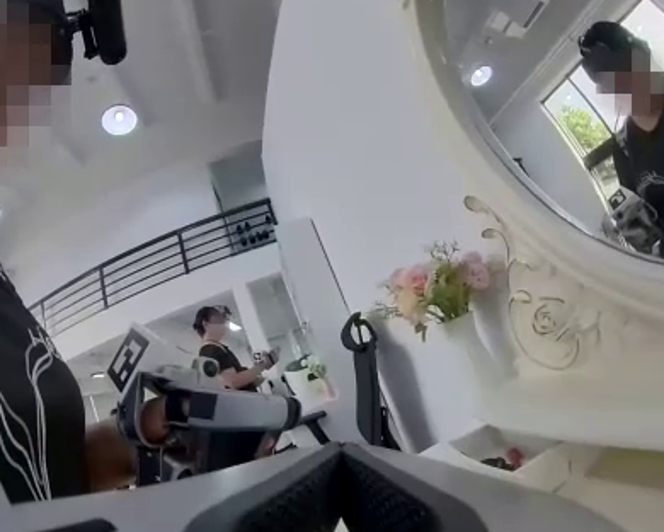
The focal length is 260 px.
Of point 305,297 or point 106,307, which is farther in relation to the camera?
point 106,307

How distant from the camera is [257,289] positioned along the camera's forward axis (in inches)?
154.03

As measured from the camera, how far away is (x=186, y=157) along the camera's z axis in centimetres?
422.1

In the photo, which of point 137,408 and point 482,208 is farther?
point 482,208

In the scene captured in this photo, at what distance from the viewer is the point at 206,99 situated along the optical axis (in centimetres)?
427.0

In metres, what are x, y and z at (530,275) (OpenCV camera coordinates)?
(0.292, 0.002, 0.325)

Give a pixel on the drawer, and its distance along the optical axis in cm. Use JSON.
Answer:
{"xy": [518, 456], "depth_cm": 25.2}

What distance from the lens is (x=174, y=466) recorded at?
14.7cm

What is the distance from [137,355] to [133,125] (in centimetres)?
536.4

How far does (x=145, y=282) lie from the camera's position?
3603mm

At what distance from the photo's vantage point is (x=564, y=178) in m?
0.284

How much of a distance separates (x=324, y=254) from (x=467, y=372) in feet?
4.534

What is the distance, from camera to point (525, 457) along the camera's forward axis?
0.796 ft

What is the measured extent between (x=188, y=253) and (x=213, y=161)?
6.013ft

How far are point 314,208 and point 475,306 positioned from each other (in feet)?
4.313

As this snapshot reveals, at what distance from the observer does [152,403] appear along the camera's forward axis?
169mm

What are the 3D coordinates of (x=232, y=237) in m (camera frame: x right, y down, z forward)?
(-1.570, -0.476, 4.010)

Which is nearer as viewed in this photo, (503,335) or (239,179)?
(503,335)
